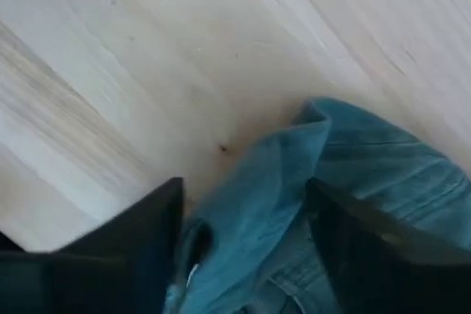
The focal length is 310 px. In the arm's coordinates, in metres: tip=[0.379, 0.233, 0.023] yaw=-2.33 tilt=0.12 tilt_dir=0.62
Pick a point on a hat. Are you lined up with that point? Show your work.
Hat: at (273, 201)
Spot straight below the gripper: (250, 193)
Error right in the picture ≈ 0.009 m
Error up in the picture ≈ -0.005 m
Picture right, in the arm's axes = (cos(yaw), sin(yaw)) = (cos(-2.33), sin(-2.33)) = (-0.688, -0.725)
Picture up, in the arm's axes = (-sin(yaw), cos(yaw)) = (0.725, -0.688)
Move = error right × picture right + error up × picture up = 0.009 × (-0.688, -0.725) + (-0.005) × (0.725, -0.688) = (-0.010, -0.003) m
New position = tip + move = (0.379, 0.233) + (-0.010, -0.003) = (0.369, 0.230) m
Length of the move = √((-0.010)² + (-0.003)²) = 0.010 m
Lined up (within 0.02 m)? 0.010 < 0.02, so yes
